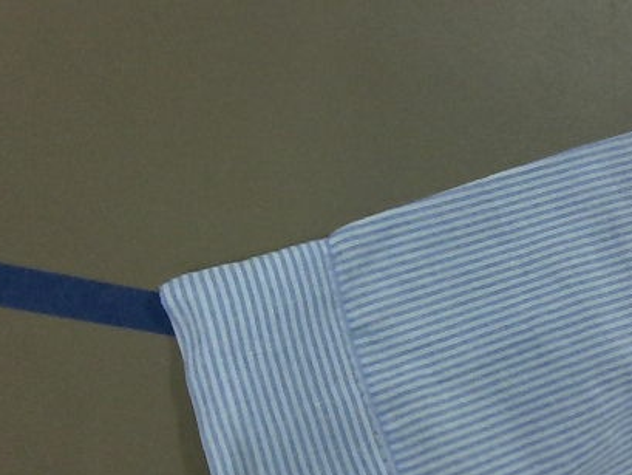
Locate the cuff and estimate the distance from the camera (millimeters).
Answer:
(294, 415), 176 millimeters

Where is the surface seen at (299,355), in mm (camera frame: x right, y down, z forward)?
(-4, 29, 179)

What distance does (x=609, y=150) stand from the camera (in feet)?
0.688

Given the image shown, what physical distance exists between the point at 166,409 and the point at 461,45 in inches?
4.98

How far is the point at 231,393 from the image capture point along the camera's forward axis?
6.78 inches

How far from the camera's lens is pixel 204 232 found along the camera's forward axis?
0.182 meters

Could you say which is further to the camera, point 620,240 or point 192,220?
point 620,240

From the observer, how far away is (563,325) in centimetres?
19.6

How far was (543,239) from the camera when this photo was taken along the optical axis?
20.0 centimetres

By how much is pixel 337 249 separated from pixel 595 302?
0.077 meters

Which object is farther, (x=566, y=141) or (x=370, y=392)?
(x=566, y=141)

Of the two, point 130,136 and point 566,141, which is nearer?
point 130,136

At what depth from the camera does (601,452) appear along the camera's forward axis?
7.63 inches

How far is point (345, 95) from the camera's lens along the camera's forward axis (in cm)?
19.4

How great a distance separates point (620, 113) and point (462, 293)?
3.10 inches

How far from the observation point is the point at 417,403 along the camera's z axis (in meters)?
0.181

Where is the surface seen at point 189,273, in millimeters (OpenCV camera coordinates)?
(-31, 9, 177)

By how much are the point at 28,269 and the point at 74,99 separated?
42 mm
